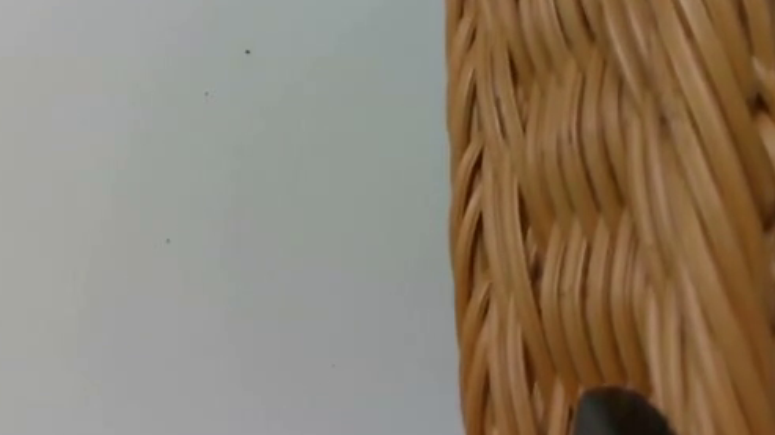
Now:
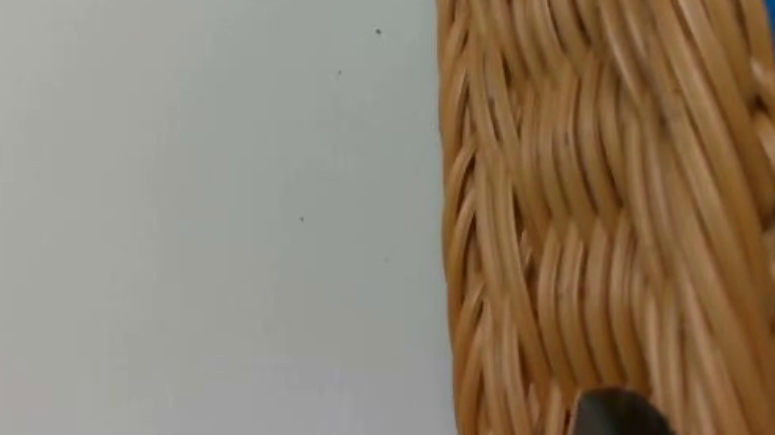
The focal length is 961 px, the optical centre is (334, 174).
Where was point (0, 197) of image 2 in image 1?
out of view
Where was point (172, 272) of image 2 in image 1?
[27, 298]
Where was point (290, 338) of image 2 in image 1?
[156, 362]
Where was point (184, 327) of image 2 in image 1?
[41, 354]
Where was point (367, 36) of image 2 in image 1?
[240, 54]
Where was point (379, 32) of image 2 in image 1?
[254, 48]
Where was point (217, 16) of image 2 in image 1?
[79, 37]
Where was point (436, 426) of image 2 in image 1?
out of view
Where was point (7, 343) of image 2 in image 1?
out of view
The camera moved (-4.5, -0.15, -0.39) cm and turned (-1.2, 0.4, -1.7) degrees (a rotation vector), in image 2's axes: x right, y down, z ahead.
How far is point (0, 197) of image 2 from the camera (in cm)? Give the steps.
Match in image 1: out of view, so can't triangulate
Depth ≈ 27.4 cm
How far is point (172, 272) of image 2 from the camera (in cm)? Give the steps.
Match in image 1: (27, 298)
Lens distortion: small
With the camera's turn undone = (27, 298) rotated by (1.2, -0.4, 1.7) degrees = (17, 269)
Shift in x = 17 - 172 = -155 px
Pixels from centre = 17 - 334 = -317 px
Depth = (focal length · move right - pixels from centre · move ahead) / shift = (961 · (-4.5) - (-317) · (-0.39)) / (-155) = (-4324.5 - 123.63) / (-155) = -4448.13 / (-155) = 28.7 cm
